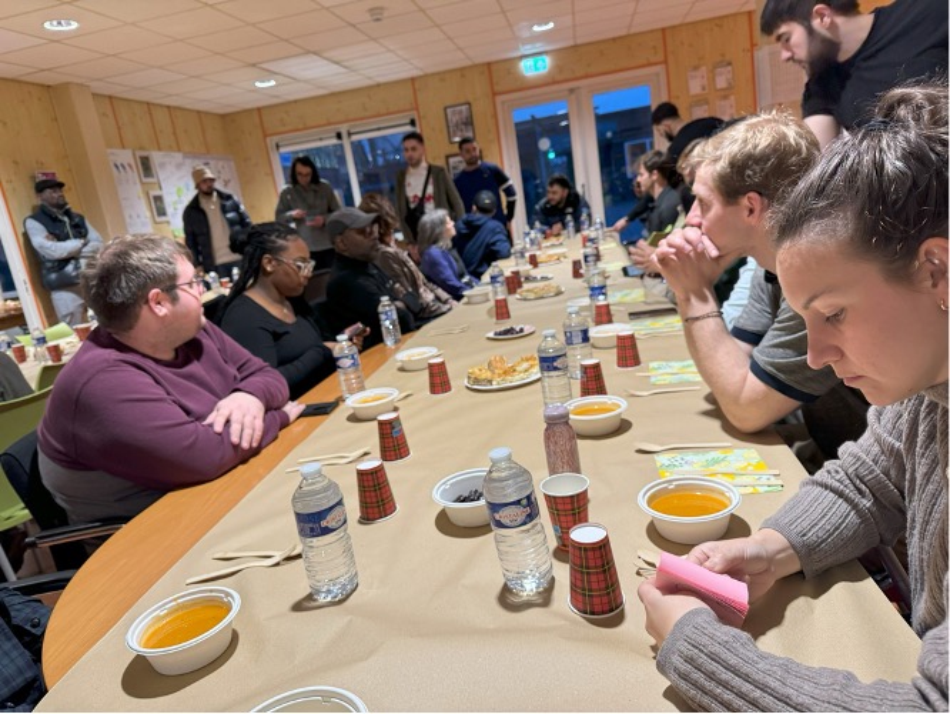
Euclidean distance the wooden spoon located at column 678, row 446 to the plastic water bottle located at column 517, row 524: 0.44 meters
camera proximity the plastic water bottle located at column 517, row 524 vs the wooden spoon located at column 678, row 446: the plastic water bottle
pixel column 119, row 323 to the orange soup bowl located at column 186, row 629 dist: 0.84 meters
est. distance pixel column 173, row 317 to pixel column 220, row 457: 0.35 meters
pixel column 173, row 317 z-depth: 1.85 meters
